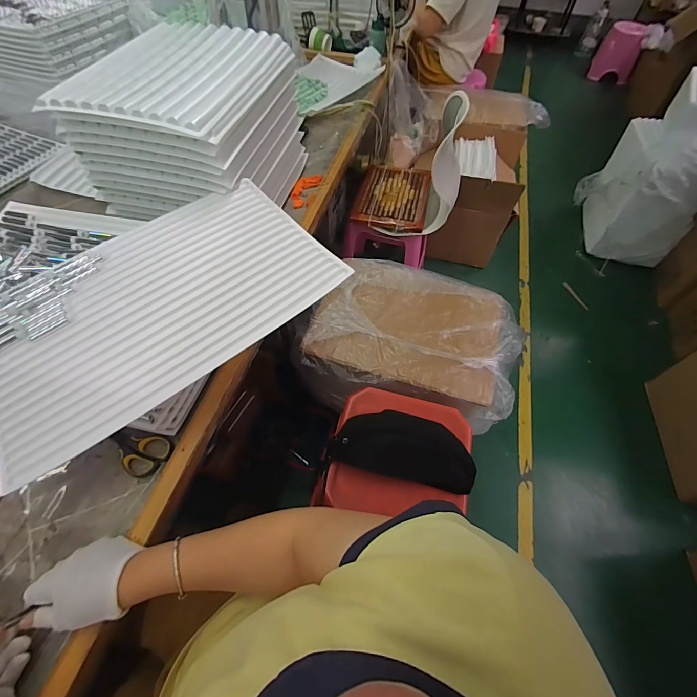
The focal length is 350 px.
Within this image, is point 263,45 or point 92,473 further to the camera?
point 263,45

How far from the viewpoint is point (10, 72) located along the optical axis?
981 millimetres

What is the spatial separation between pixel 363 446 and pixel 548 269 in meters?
1.656

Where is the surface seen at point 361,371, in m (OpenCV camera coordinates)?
(0.033, 0.058, 0.877)

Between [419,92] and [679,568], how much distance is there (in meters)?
2.048

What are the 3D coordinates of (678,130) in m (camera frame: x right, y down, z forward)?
(1.285, -0.847, 1.362)

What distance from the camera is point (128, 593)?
1.273 feet

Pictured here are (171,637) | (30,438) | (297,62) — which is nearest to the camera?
(30,438)

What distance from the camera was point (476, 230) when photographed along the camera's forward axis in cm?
163.6

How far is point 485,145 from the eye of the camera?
62.07 inches

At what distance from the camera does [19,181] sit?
2.980ft

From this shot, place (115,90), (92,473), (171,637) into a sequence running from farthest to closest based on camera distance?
1. (115,90)
2. (92,473)
3. (171,637)

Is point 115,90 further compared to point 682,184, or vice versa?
point 682,184

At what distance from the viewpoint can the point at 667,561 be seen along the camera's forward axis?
108.1cm

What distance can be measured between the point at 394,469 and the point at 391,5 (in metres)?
1.478

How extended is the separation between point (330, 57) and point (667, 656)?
91.52 inches

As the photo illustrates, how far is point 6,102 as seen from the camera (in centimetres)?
103.8

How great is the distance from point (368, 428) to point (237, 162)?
0.569 meters

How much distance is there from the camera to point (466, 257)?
1.779 meters

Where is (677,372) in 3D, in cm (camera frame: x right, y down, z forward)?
(121.9, 9.0, 129.9)

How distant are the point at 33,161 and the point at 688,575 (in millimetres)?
2236

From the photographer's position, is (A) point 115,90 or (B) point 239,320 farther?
(A) point 115,90

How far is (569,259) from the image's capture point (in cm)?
183.5
